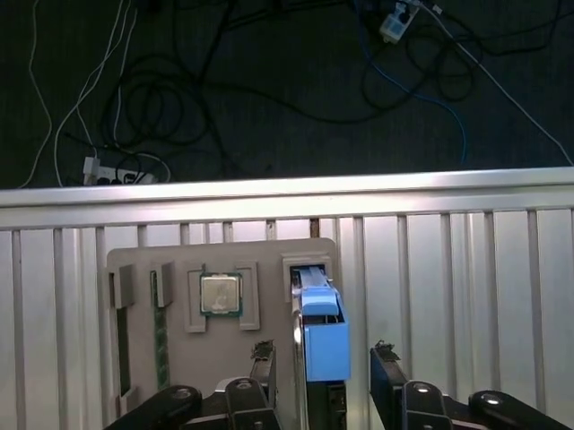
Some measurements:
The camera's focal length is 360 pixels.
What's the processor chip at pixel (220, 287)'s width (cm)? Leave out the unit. 3.4
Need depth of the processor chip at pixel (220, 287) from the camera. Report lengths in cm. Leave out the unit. 30.3
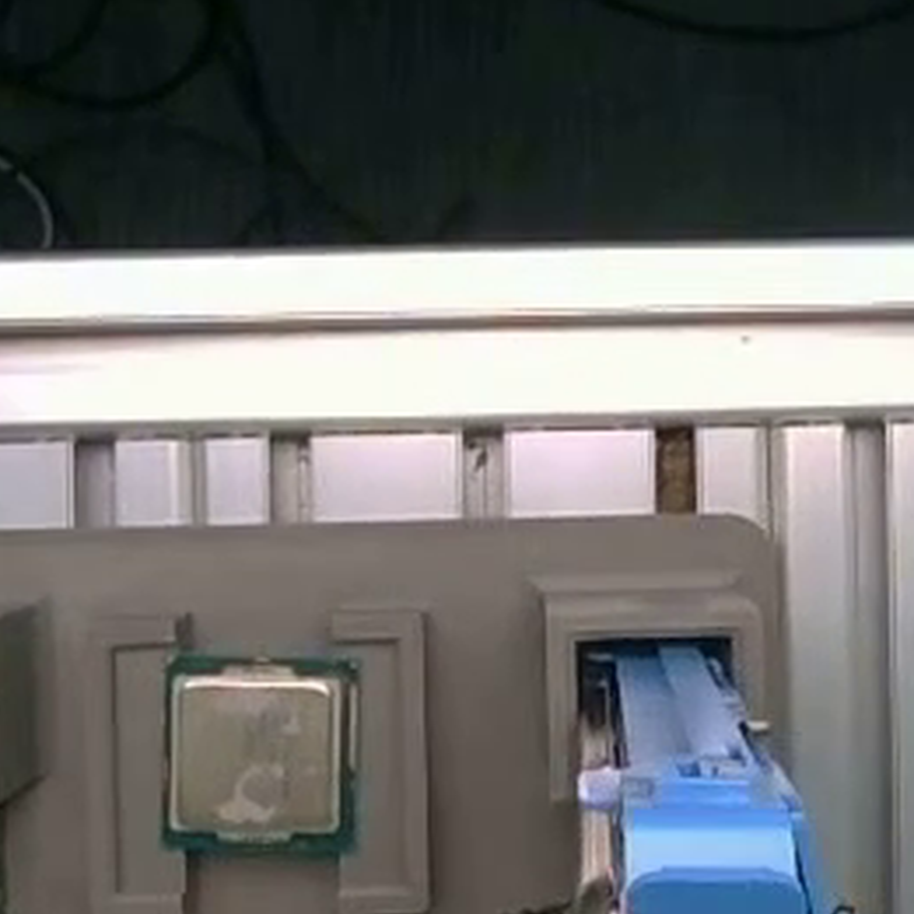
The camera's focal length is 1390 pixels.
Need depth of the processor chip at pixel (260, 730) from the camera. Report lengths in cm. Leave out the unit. 26.3
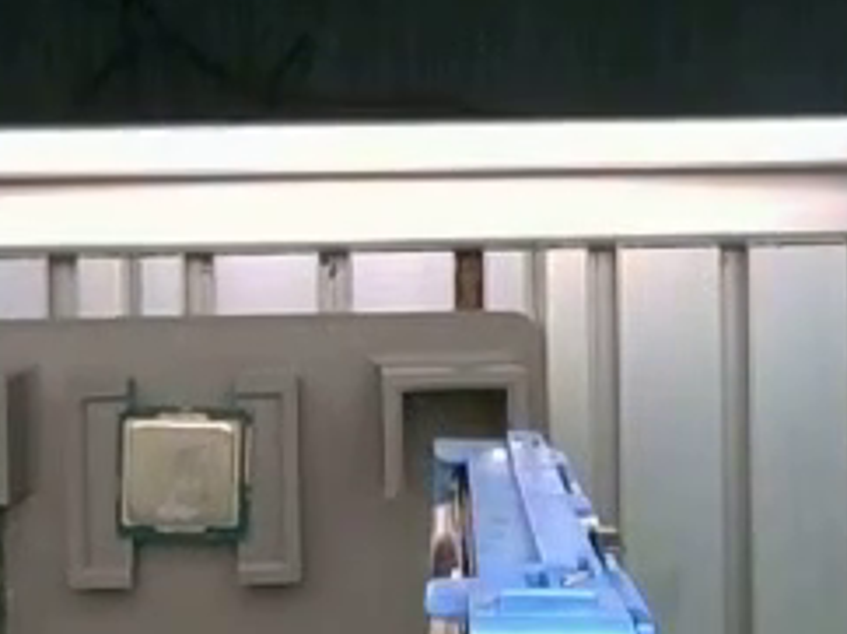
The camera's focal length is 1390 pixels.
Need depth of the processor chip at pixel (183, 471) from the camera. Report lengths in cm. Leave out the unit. 38.6
